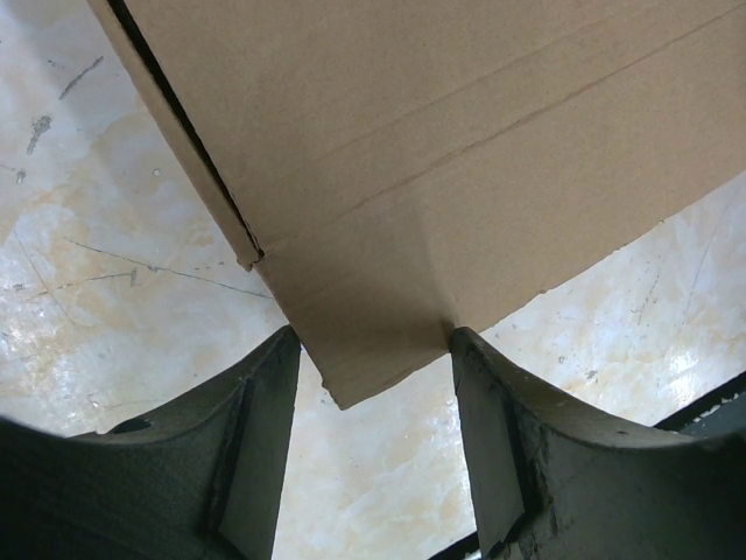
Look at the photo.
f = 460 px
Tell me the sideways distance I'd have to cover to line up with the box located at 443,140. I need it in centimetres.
right by 1.7cm

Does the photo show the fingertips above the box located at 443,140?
no

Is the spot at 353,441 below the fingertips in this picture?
yes

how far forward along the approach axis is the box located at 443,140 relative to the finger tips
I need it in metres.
about 0.035m

